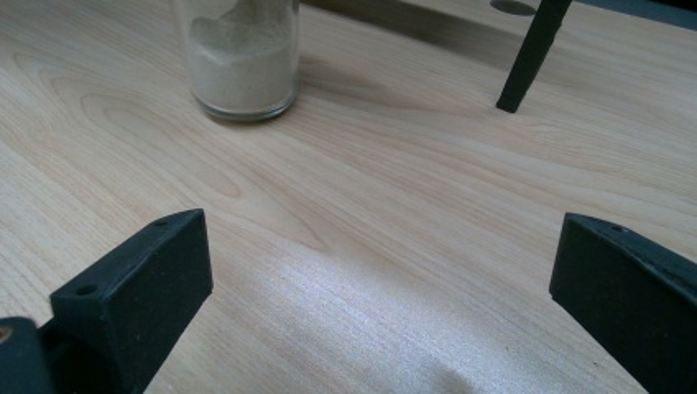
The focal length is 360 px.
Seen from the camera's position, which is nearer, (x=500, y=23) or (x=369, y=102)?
(x=369, y=102)

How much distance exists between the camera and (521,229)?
0.14 meters

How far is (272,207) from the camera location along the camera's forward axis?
0.14 meters

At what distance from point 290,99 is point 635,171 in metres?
0.18

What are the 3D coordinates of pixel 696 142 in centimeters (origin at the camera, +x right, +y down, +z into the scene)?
(19.9, -3.1, 20.3)

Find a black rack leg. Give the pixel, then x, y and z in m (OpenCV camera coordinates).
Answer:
[530, 56], at (0.093, -0.072, 0.182)

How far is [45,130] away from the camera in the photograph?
0.498 ft

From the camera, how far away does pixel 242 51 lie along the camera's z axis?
14.4 centimetres

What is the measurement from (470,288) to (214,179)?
0.10m

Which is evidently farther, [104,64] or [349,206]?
[104,64]

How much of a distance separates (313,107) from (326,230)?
8.1 centimetres

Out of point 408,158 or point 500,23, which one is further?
point 500,23

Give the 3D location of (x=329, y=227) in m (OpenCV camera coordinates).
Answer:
(-0.007, 0.011, 0.133)

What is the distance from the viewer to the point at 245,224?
13.0 centimetres

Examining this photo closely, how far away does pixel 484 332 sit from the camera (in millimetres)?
111

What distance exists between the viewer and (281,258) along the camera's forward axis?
0.397 ft

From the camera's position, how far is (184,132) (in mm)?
161
